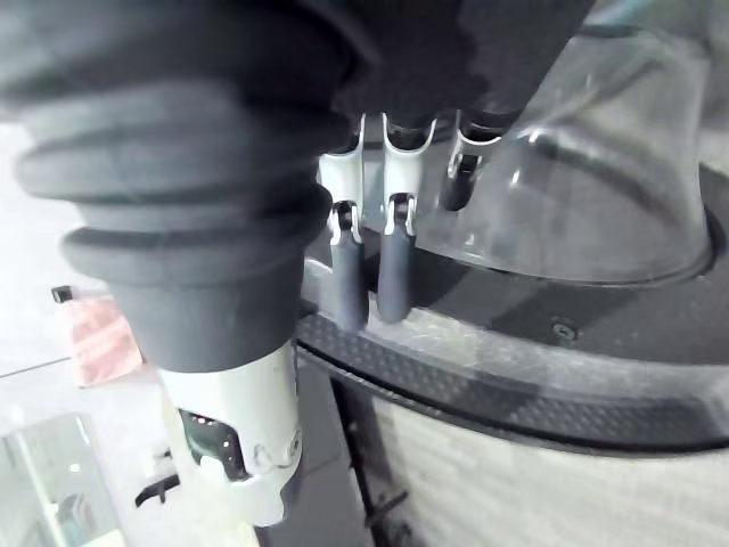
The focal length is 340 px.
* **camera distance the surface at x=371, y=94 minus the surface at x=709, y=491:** -20.2 inches
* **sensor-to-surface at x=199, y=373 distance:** 2.5 inches
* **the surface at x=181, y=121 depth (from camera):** 1.5 inches
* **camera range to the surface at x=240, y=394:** 2.7 inches
